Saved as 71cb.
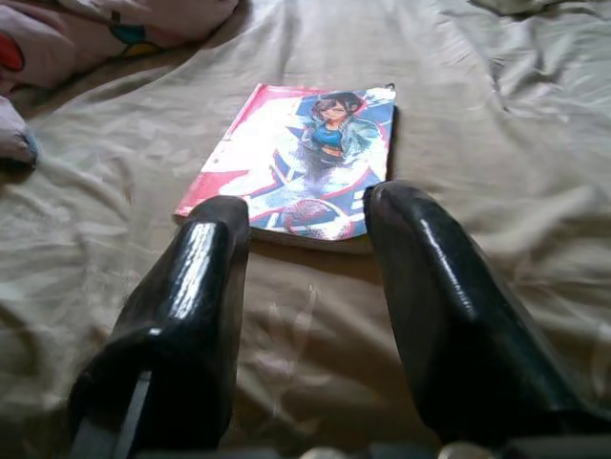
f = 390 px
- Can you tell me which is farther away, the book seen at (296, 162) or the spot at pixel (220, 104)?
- The spot at pixel (220, 104)
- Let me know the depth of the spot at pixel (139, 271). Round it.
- 26cm
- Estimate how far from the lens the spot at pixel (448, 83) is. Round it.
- 41cm
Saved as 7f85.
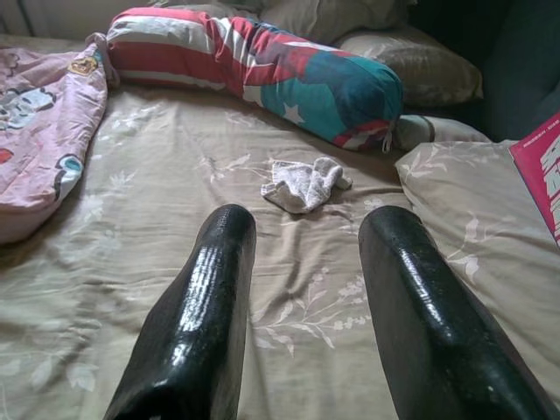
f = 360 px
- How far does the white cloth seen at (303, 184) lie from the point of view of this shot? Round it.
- 71cm
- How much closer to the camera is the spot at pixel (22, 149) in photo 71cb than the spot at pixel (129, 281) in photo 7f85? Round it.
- 17cm
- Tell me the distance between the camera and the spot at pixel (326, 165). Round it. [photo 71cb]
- 31cm
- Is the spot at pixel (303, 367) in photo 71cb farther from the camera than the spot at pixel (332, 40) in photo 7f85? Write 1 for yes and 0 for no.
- 0
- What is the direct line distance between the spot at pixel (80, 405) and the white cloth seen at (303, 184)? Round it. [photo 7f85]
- 49cm
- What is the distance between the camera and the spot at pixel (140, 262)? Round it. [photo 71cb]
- 26cm
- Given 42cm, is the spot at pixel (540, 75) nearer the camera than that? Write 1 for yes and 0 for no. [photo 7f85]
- 0
